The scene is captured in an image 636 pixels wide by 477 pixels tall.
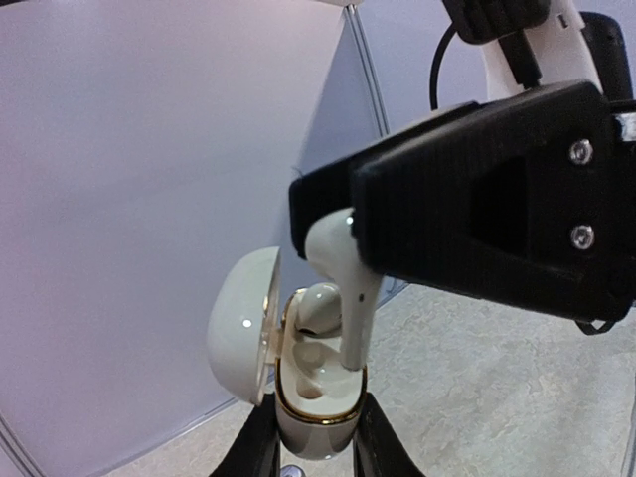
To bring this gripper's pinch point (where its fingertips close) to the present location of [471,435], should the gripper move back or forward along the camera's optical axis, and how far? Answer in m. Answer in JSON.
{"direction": "forward", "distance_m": 0.342}

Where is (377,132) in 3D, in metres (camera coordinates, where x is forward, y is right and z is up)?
(1.022, 0.194, 0.318)

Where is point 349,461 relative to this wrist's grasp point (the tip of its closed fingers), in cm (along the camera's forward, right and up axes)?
(36.5, 5.4, -31.2)

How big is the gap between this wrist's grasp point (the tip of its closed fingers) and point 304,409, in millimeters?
28

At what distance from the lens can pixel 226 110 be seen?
69.2 centimetres

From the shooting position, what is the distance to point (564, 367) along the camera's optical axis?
1.608 feet

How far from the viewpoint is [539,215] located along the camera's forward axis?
0.226 feet

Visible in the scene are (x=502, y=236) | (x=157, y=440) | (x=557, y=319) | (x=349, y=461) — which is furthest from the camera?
(x=557, y=319)

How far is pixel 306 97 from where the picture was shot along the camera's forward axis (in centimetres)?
83.7

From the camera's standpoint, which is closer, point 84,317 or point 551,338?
point 84,317

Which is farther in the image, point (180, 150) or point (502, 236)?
point (180, 150)

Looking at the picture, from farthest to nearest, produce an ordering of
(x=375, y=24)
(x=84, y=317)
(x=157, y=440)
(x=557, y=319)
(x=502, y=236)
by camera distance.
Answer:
(x=375, y=24), (x=557, y=319), (x=157, y=440), (x=84, y=317), (x=502, y=236)

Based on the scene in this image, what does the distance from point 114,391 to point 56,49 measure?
66.9 centimetres

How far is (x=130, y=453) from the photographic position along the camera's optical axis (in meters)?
0.533

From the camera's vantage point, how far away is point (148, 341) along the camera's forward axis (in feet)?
1.931

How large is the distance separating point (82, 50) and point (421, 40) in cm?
84.8

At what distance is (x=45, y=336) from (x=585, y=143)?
0.710m

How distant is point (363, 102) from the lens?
982 millimetres

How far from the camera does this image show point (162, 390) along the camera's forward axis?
0.600 m

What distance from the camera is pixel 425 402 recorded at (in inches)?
21.40

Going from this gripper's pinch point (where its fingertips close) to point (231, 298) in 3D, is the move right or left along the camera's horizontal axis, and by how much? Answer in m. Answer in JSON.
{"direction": "left", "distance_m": 0.021}

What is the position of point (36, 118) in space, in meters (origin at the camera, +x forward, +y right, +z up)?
(0.438, -0.499, 0.206)

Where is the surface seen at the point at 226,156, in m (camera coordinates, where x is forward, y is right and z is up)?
(0.698, -0.192, 0.166)

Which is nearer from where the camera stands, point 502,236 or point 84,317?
point 502,236

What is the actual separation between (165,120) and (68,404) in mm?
596

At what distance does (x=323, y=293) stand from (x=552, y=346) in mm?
713

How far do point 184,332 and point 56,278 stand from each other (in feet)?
0.916
